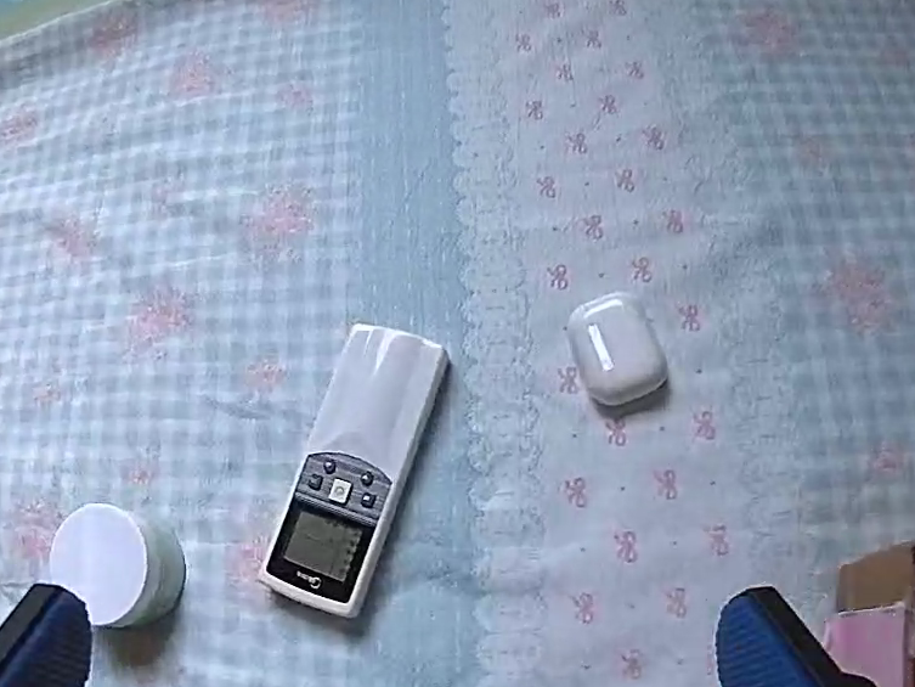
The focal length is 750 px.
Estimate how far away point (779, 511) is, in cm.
34.9
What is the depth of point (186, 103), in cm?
52.0
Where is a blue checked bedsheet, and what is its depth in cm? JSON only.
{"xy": [82, 263], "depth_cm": 49.8}
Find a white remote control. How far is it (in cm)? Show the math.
Position in the image: (372, 416)
Opposite edges: (305, 605), (404, 332)
Apparent span = sqrt((404 - 305)**2 + (605 - 332)**2) = 290 px
True span ~ 15.6 cm
Depth = focal length * true span / apparent span = 750 * 15.6 / 290 = 40.3 cm
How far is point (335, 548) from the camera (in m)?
0.38
